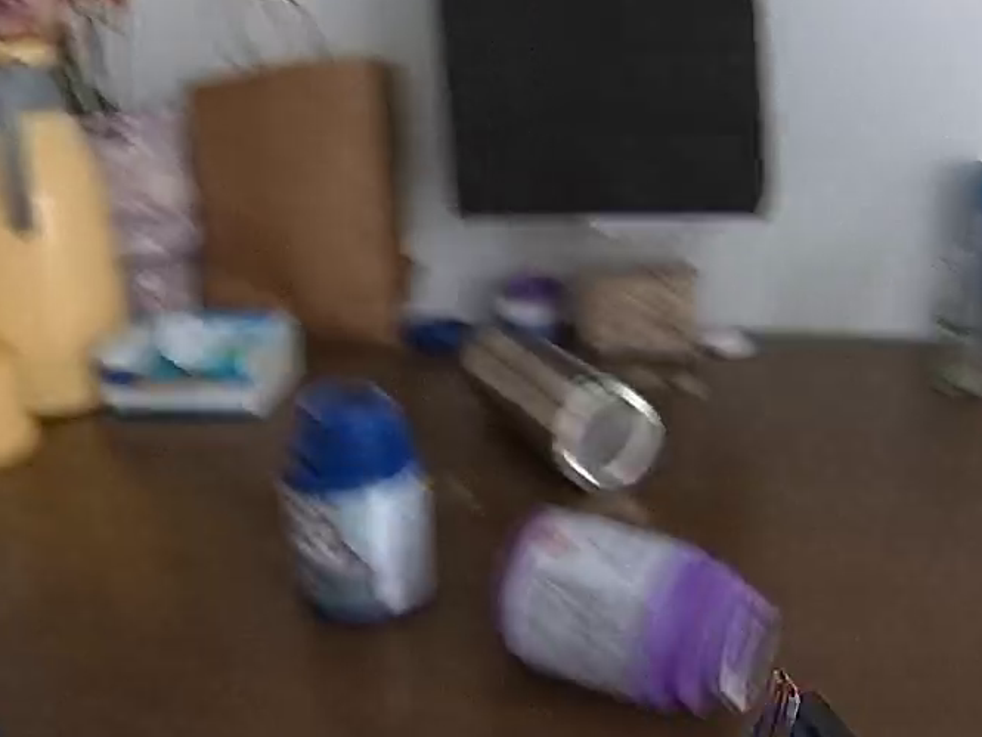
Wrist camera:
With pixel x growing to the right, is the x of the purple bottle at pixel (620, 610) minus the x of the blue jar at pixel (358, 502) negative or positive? positive
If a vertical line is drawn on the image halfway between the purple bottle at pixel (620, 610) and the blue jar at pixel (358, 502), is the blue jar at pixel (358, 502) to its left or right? left
